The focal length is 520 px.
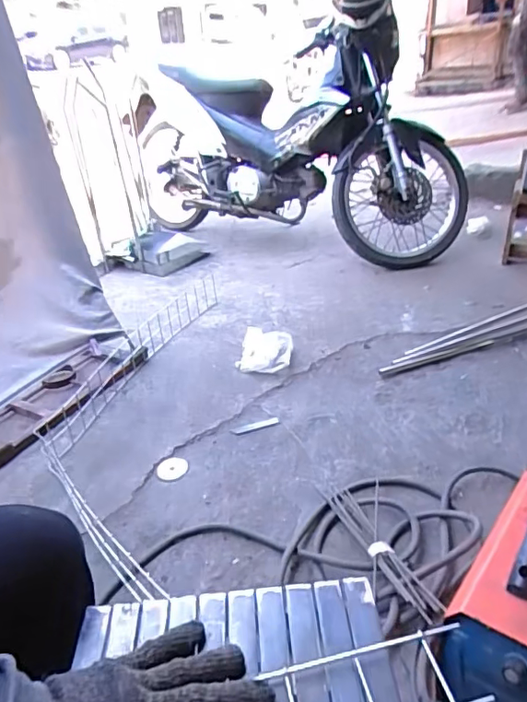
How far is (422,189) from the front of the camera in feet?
6.60

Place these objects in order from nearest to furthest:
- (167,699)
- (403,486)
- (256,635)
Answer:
(167,699) → (256,635) → (403,486)

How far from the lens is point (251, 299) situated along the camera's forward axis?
194.3cm

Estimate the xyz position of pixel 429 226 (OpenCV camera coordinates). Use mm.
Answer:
(690, -518, 2155)

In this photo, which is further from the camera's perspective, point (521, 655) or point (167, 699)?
point (521, 655)

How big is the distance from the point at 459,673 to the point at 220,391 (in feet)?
3.00

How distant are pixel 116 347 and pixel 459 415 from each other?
38.20 inches

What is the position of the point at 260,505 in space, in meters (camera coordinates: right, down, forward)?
(-0.007, 0.318, 1.068)

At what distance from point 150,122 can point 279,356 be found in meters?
1.59

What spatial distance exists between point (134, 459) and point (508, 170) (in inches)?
91.72

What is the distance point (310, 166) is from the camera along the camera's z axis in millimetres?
2179

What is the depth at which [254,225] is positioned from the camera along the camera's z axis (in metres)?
2.59

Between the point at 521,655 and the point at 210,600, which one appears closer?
the point at 210,600

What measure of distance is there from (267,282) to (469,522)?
1.34 m

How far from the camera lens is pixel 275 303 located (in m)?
1.87

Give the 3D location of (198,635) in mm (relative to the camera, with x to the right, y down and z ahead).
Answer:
(-54, 235, 430)

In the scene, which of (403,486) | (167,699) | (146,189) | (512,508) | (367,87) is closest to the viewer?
(167,699)

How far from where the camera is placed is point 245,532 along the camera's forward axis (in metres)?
1.00

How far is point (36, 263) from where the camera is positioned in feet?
4.67

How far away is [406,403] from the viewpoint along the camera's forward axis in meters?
1.34

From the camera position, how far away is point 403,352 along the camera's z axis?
1.51m

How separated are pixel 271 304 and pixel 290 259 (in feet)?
1.56

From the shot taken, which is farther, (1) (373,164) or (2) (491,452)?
(1) (373,164)
